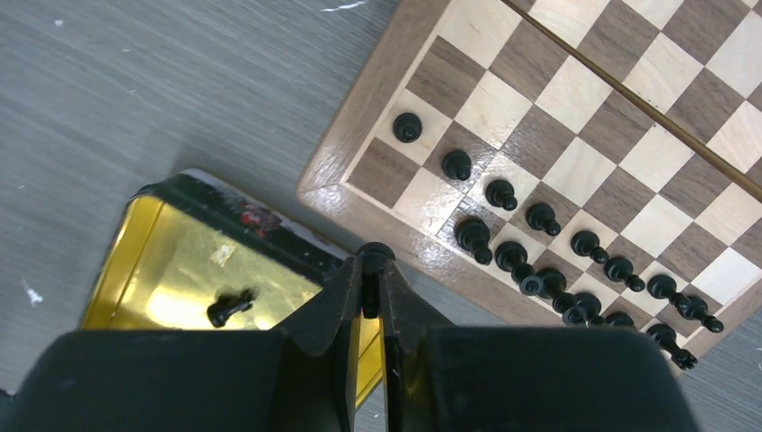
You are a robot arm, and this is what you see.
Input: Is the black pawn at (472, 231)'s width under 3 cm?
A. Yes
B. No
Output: A. Yes
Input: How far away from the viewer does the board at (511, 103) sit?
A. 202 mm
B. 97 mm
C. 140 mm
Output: A. 202 mm
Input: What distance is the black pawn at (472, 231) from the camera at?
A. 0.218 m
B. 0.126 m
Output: A. 0.218 m
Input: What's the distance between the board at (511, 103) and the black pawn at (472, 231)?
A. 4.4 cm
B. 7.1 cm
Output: B. 7.1 cm
